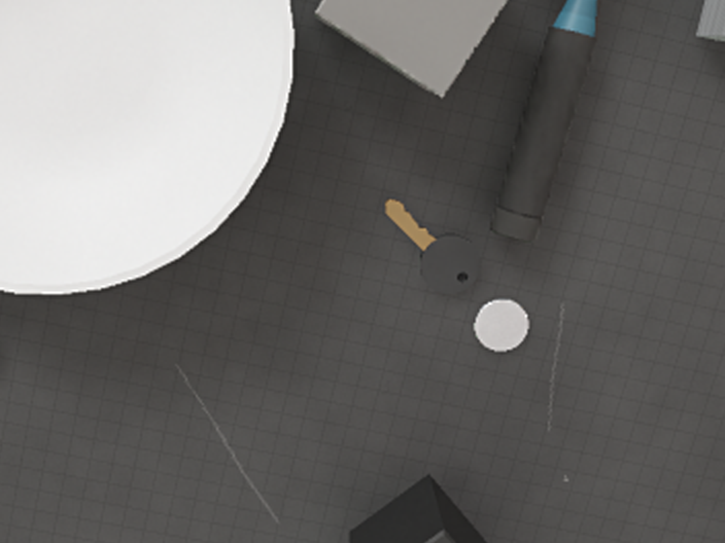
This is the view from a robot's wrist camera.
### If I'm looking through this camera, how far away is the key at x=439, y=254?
Measured from the camera, the key at x=439, y=254 is 0.313 meters away.

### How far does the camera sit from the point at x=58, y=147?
The camera is separated from the point at x=58, y=147 by 0.292 meters.

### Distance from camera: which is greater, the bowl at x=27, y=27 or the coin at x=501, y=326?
Looking at the bowl at x=27, y=27 and the coin at x=501, y=326, the one further back is the coin.

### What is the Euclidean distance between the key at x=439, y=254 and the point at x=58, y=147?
Taking depth into account, the key at x=439, y=254 and the point at x=58, y=147 are 0.142 meters apart.

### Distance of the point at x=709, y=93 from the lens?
Seen from the camera, the point at x=709, y=93 lies at a depth of 0.305 meters.

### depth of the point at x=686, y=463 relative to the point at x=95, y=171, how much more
Seen from the camera, the point at x=686, y=463 lies further off than the point at x=95, y=171 by about 0.053 meters.

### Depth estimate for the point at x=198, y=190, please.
The range from the camera to the point at x=198, y=190 is 0.280 meters.

